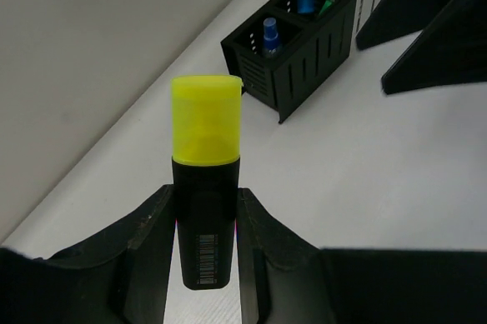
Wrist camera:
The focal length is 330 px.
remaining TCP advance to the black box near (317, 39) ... 35 centimetres
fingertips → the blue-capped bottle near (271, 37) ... 37 centimetres
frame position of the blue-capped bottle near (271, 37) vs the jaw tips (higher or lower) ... higher
